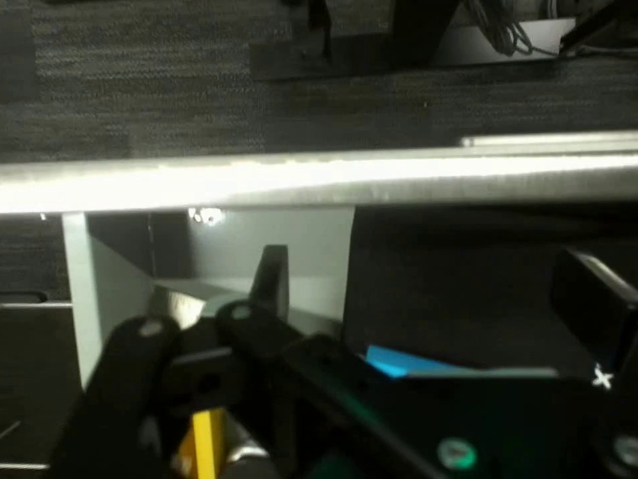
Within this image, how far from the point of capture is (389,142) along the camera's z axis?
1.091m

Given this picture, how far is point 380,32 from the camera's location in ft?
3.452

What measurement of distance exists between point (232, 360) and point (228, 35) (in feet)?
3.629

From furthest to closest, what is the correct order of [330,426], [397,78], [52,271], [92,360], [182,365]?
[52,271] > [397,78] > [92,360] > [182,365] > [330,426]

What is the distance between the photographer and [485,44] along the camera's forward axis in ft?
3.118

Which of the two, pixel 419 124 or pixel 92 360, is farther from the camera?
pixel 419 124

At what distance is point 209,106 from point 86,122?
0.298 m

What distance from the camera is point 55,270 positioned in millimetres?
1226

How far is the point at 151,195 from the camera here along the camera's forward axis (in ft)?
0.580

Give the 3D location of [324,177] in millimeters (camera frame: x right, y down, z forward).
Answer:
(2, -22, 170)

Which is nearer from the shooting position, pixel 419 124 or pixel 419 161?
pixel 419 161

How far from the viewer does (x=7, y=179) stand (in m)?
0.183

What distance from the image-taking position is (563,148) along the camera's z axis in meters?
0.159

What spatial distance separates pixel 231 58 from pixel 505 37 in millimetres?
651

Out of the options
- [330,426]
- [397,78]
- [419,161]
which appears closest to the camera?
[330,426]

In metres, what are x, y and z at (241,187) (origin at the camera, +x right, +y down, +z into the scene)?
(-0.027, -0.018, 0.173)

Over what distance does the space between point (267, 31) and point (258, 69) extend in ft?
0.281

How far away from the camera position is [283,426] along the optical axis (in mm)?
99

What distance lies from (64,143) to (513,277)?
1.215 metres

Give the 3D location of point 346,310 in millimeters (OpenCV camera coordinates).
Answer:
(13, 32, 222)

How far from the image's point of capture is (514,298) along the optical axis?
0.209 m

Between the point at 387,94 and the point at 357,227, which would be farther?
the point at 387,94
